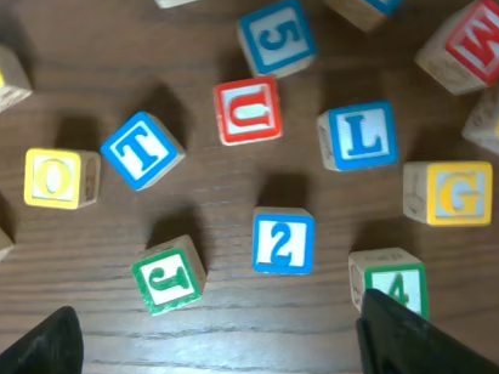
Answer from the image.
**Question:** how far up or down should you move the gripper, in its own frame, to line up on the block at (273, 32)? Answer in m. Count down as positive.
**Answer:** -0.061

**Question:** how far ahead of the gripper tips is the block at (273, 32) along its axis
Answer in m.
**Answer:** 0.133

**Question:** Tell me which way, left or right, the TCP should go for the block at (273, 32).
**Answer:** right

